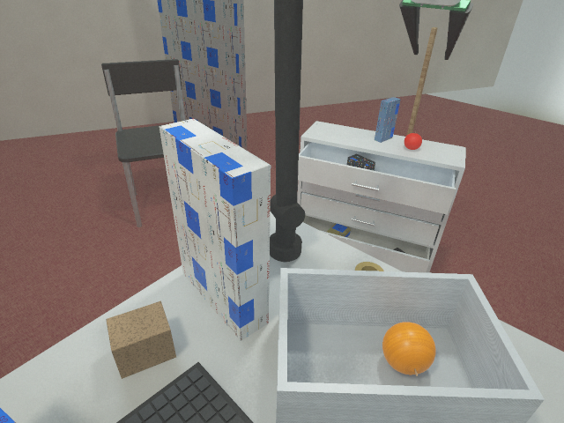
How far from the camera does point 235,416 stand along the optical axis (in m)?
0.495

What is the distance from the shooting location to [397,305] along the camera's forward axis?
0.611m

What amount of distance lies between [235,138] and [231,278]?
83.23 inches

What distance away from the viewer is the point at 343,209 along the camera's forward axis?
1.802 meters

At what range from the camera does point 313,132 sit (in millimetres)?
1745

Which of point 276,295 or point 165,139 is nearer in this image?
point 165,139

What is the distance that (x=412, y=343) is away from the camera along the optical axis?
0.530m

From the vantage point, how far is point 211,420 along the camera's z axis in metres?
0.490

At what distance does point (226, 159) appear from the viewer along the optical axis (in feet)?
1.567

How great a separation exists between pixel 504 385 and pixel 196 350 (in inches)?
17.13

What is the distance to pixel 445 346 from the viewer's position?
611 mm

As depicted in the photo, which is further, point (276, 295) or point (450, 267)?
point (450, 267)

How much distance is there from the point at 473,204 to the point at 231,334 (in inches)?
95.11

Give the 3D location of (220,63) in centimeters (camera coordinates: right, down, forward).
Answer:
(-38.5, -92.8, 235.1)

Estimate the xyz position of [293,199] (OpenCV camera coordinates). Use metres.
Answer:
(0.021, -0.022, 0.703)

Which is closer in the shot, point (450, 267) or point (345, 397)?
point (345, 397)

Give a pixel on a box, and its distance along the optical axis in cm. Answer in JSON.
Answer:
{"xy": [140, 339], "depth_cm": 52.9}

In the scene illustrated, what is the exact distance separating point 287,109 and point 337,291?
301mm
